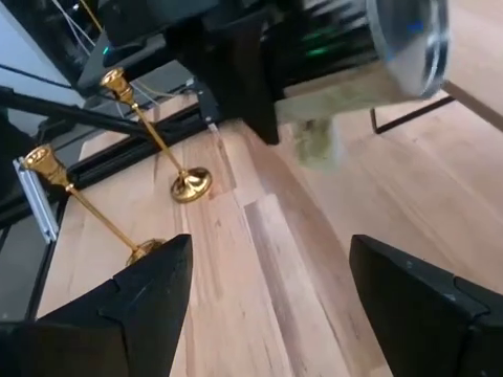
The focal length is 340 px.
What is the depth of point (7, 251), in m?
2.225
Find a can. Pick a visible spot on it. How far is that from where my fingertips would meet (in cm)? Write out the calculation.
Where the fingertips would meet: at (278, 245), depth ≈ 10.9 cm
Can: at (410, 42), depth ≈ 14.2 cm
Ahead = object depth - fingertip depth = 14.2 - 10.9 = 3.3 cm
Right of the fingertips ≈ 5.9 cm
Down from the fingertips ≈ -8.0 cm
Total distance = √(ahead² + right² + down²) = √(3.3² + 5.9² + (-8.0)²) = 10.5 cm
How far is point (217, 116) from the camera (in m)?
0.582
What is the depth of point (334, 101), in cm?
16.6
